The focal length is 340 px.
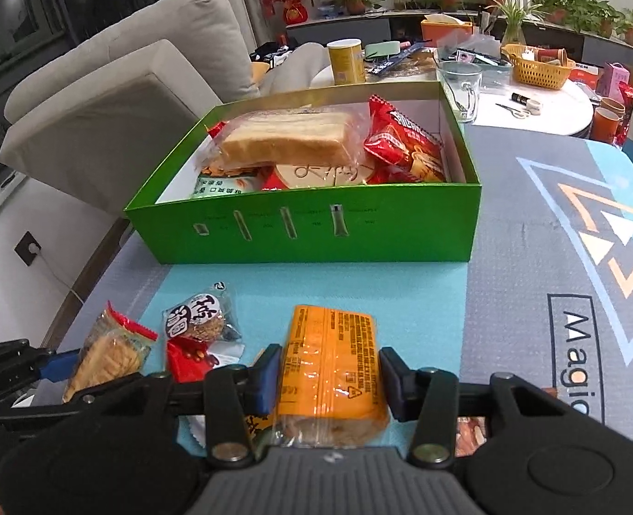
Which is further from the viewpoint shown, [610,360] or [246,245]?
[246,245]

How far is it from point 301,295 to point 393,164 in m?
0.121

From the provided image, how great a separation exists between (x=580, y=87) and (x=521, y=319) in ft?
3.265

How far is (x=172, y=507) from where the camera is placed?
3.8 centimetres

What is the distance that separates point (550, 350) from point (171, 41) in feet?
1.933

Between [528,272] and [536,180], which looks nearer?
[528,272]

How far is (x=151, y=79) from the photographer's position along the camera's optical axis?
36.6cm

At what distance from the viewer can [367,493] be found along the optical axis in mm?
44

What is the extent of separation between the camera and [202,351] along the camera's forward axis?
0.197 meters

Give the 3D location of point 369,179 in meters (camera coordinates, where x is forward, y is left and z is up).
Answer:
(0.252, -0.040, 0.059)

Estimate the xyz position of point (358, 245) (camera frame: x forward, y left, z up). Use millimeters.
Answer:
(241, -30, 9)

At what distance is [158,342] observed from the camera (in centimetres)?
23.7

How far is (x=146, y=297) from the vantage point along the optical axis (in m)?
0.277

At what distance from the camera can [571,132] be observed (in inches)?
19.96

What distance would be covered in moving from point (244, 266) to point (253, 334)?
0.068 meters

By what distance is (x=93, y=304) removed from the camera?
0.943 feet

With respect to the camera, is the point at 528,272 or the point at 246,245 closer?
the point at 528,272
